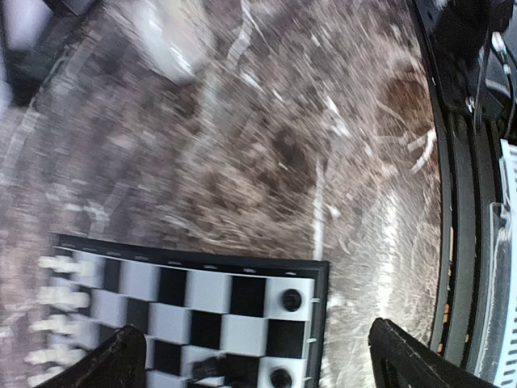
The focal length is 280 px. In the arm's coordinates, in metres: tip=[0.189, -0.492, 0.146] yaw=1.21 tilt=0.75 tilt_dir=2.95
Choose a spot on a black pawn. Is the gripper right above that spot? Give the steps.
Black pawn: pixel (292, 298)
Spot straight below the gripper: (280, 311)
Error right in the picture ≈ 0.009 m
Error up in the picture ≈ 0.010 m
Picture right, in the arm's axes = (cos(yaw), sin(yaw)) = (cos(1.21), sin(1.21)) = (0.353, 0.936)
Picture up, in the arm's axes = (-sin(yaw), cos(yaw)) = (-0.936, 0.353)
Move = error right × picture right + error up × picture up = 0.009 × (0.353, 0.936) + 0.010 × (-0.936, 0.353) = (-0.006, 0.012) m
New position = tip + move = (0.189, -0.492) + (-0.006, 0.012) = (0.183, -0.480) m
Length of the move = √((-0.006)² + 0.012²) = 0.013 m
Lined up (within 0.02 m)? 0.013 < 0.02, so yes
